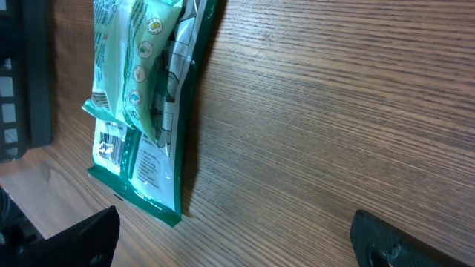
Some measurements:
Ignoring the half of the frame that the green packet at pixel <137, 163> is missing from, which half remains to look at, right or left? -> left
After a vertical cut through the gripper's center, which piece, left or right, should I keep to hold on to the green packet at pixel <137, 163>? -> left
